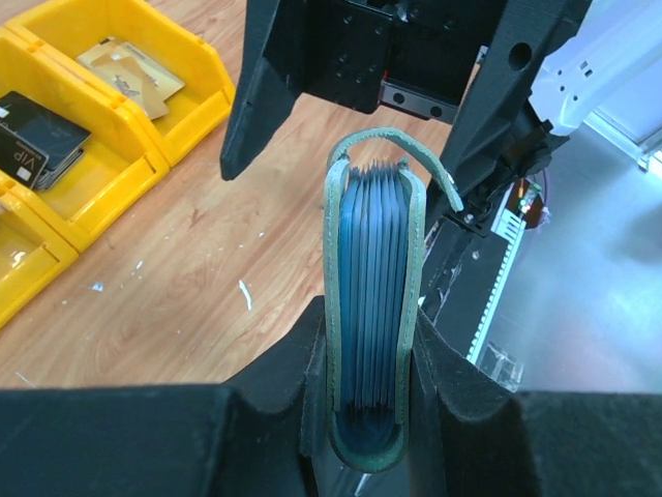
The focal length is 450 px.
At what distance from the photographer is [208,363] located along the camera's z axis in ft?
1.44

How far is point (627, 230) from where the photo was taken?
0.67 metres

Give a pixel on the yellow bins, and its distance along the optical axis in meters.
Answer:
[111,197], 0.438 meters

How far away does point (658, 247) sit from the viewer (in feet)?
2.22

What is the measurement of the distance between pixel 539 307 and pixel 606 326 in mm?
114

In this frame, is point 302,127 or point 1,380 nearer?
point 1,380

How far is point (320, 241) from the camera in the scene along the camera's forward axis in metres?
0.52

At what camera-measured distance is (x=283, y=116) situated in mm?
210

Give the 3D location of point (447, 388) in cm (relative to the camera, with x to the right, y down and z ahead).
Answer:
(2.0, 2.4, 7.5)

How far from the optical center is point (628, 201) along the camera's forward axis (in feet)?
2.30

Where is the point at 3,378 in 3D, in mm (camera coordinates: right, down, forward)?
(-270, 108, 395)

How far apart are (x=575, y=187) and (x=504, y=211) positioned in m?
0.17

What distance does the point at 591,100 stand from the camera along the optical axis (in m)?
0.45

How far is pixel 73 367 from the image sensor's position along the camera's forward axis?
41.1 centimetres

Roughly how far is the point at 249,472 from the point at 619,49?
51.7cm

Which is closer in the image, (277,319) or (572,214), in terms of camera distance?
(277,319)

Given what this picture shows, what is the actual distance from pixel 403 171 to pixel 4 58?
0.49 m

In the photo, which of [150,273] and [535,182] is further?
[535,182]
